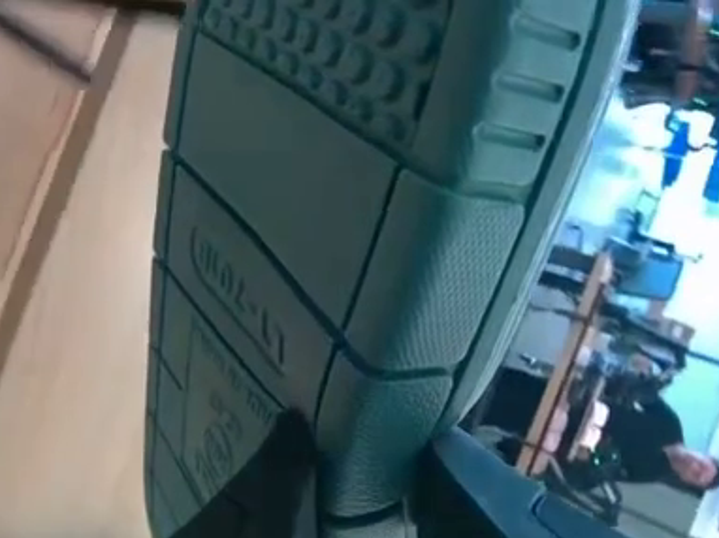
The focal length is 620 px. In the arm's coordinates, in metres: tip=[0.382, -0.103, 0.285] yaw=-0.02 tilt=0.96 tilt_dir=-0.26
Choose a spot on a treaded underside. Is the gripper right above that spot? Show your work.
Treaded underside: pixel (285, 247)
Where the gripper would land: (234, 378)
Offset right in the picture ≈ 0.001 m
Offset up in the picture ≈ 0.031 m
Picture right, in the arm's axes = (cos(yaw), sin(yaw)) = (cos(-0.02), sin(-0.02)) = (1.000, -0.020)
Picture up, in the arm's axes = (-sin(yaw), cos(yaw)) = (0.020, 1.000)
Move = offset right · picture right + offset up · picture up = 0.001 · (1.000, -0.020) + 0.031 · (0.020, 1.000) = (0.002, 0.031) m
Goal = tip + move = (0.382, -0.103) + (0.002, 0.031) = (0.384, -0.072) m
Distance to move = √(0.002² + 0.031²) = 0.031 m
Lined up (within 0.02 m)? 0.031 ≥ 0.02, so no
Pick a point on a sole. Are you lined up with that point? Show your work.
Sole: pixel (360, 444)
Where the gripper would land: (234, 378)
Offset right in the picture ≈ -0.014 m, ignoring height (the point only appears right of the landing spot because of the viewpoint)
Offset up in the picture ≈ 0.012 m, ignoring height (the point only appears below the landing spot because of the viewpoint)
Picture right, in the arm's axes = (cos(yaw), sin(yaw)) = (cos(-0.02), sin(-0.02)) = (1.000, -0.020)
Picture up, in the arm's axes = (-sin(yaw), cos(yaw)) = (0.020, 1.000)
Move = offset right · picture right + offset up · picture up = -0.014 · (1.000, -0.020) + 0.012 · (0.020, 1.000) = (-0.014, 0.012) m
Goal = tip + move = (0.382, -0.103) + (-0.014, 0.012) = (0.368, -0.091) m
Distance to move = √((-0.014)² + 0.012²) = 0.018 m
Lined up (within 0.02 m)? 0.018 < 0.02, so yes
